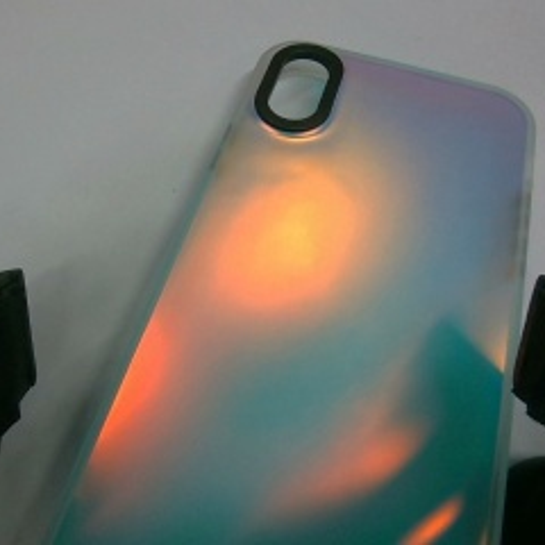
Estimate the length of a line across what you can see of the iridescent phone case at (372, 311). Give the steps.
Real size ≈ 7.8 cm
Edges: (159, 290), (513, 325)
Size in the image = √((513 - 159)² + (325 - 290)²) = 356 px
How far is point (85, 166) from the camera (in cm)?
12.9
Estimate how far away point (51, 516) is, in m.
0.095
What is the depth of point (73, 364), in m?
0.107
